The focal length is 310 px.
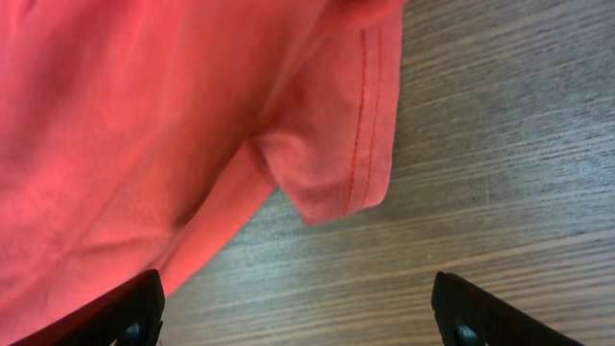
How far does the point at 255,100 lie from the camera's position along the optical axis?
0.13m

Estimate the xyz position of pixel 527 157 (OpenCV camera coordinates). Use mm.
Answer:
(88, -6, 122)

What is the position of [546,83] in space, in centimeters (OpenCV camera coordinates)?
(8.6, -3.2, 11.0)

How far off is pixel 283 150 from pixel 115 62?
7.9 centimetres

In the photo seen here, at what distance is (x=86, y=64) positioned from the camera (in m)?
0.13

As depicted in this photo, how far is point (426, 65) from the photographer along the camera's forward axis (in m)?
0.11

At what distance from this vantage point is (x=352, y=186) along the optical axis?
135 mm

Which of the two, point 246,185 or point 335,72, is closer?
point 335,72

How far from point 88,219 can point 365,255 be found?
0.14 meters

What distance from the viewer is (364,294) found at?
16.3cm

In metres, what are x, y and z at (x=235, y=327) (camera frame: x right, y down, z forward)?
(-0.041, 0.094, 0.188)

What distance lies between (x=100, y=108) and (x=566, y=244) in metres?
0.21

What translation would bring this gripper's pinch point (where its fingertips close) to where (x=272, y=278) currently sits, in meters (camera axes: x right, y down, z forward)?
(-0.017, 0.022, 0.072)

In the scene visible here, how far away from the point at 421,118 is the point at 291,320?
0.13m

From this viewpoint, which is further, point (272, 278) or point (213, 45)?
point (272, 278)

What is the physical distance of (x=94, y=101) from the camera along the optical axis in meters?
0.14

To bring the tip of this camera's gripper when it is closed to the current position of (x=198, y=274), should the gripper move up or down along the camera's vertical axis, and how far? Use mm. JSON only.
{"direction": "down", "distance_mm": 22}

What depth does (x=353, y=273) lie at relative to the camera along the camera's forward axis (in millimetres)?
158

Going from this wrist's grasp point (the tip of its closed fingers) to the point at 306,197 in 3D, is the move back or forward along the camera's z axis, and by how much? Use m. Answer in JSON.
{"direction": "forward", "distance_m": 0.045}

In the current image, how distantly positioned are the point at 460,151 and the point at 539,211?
45mm

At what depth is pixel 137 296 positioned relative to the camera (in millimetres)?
79

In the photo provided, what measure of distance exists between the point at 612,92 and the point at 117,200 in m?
0.21

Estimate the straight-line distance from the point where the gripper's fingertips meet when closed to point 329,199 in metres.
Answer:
0.05

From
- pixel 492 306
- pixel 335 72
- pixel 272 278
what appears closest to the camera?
pixel 492 306

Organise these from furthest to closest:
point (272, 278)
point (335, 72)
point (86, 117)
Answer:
point (272, 278), point (86, 117), point (335, 72)

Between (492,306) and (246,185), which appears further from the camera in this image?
(246,185)

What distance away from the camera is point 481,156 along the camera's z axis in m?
0.12
